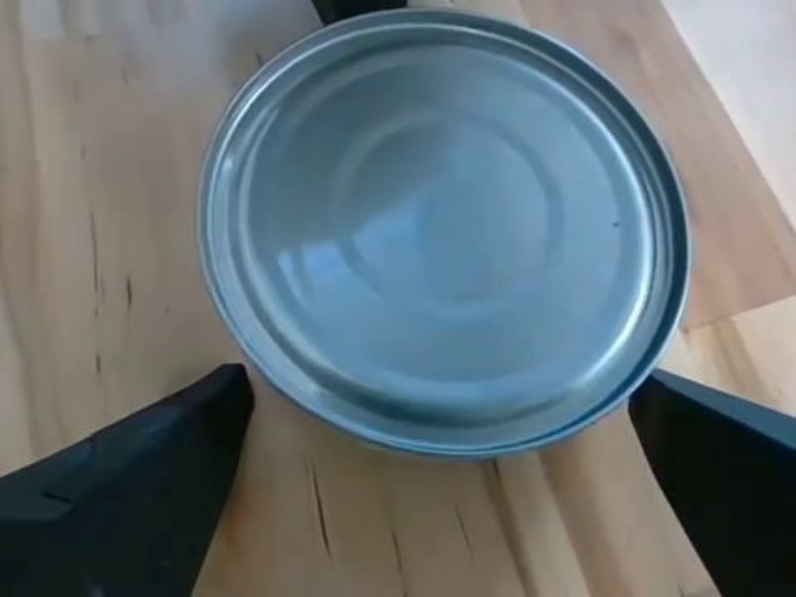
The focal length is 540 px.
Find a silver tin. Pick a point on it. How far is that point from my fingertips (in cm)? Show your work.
Where the fingertips would meet: at (448, 390), depth ≈ 10.9 cm
Silver tin: at (441, 221), depth ≈ 9.1 cm
Ahead = object depth − fingertip depth = 9.1 − 10.9 = -1.8 cm
Right of the fingertips ≈ -0.3 cm
Down from the fingertips ≈ -3.2 cm
Total distance = √(ahead² + right² + down²) = √((-1.8)² + (-0.3)² + (-3.2)²) = 3.7 cm
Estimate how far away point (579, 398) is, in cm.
8.4
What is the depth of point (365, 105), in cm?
9.3
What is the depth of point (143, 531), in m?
0.071
